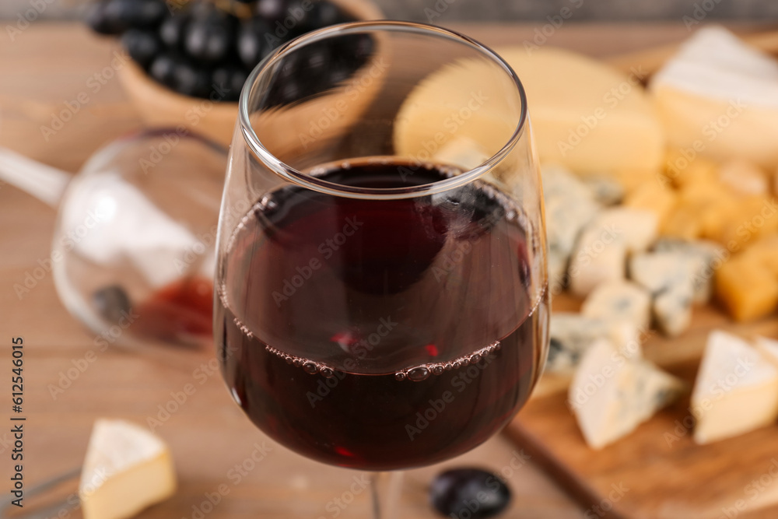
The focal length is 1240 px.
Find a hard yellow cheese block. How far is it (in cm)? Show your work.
Location: (557, 110)
Endpoints: (405, 100), (660, 124)
Apparent size = sqrt((660 - 405)^2 + (124 - 100)^2) = 256 px
Physical size ≈ 11.7 cm
Distance = focal length * physical size / apparent size = 1240 * 11.7 / 256 = 56.7 cm
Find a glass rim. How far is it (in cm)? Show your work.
Location: (373, 191)
Endpoints: (238, 116), (525, 111)
Apparent size = sqrt((525 - 238)^2 + (116 - 111)^2) = 287 px
Physical size ≈ 7.5 cm
Distance = focal length * physical size / apparent size = 1240 * 7.5 / 287 = 32.4 cm
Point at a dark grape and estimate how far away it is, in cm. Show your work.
Location: (210, 34)
Endpoints: (198, 59), (222, 11)
Apparent size = sqrt((222 - 198)^2 + (59 - 11)^2) = 54 px
Physical size ≈ 2.3 cm
Distance = focal length * physical size / apparent size = 1240 * 2.3 / 54 = 52.8 cm
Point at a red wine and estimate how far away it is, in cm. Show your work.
Location: (380, 318)
Endpoints: (215, 320), (546, 316)
Apparent size = sqrt((546 - 215)^2 + (320 - 316)^2) = 331 px
Physical size ≈ 9.0 cm
Distance = focal length * physical size / apparent size = 1240 * 9.0 / 331 = 33.7 cm
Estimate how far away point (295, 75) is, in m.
0.360
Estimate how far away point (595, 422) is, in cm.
45.4
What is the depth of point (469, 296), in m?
0.334
